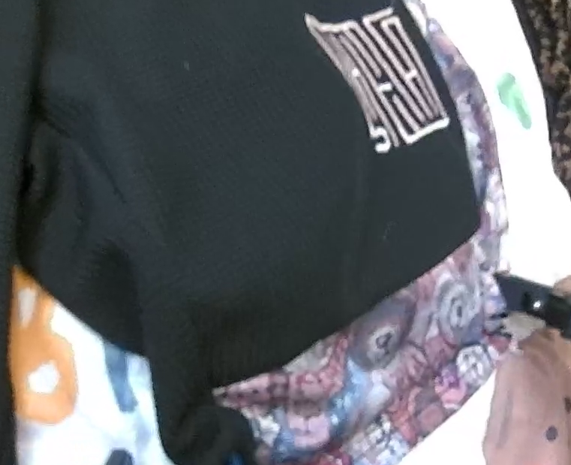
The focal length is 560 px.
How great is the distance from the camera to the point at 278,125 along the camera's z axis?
0.708ft

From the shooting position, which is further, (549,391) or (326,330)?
(549,391)

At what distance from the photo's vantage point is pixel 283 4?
24.4 centimetres

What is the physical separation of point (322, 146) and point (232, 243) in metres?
0.07

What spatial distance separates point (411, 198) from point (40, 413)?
18.9 centimetres

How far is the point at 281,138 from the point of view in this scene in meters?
0.21

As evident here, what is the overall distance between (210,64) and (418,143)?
12.1 centimetres

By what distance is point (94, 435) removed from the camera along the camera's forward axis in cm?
14.1

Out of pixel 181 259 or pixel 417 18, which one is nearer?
pixel 181 259

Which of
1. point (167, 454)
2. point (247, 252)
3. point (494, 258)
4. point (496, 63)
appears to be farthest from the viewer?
point (496, 63)

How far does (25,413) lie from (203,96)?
12.3 centimetres

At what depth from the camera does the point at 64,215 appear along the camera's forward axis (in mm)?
149

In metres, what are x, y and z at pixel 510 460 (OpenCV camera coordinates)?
(0.133, 0.121, 0.278)

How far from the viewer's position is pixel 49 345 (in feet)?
0.46

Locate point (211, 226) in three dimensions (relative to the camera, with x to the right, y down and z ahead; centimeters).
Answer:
(-2.3, -0.2, 17.7)

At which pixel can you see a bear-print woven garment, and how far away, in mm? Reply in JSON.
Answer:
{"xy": [374, 359], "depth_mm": 217}

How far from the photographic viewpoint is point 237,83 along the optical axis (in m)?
0.21

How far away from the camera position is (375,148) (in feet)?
0.83
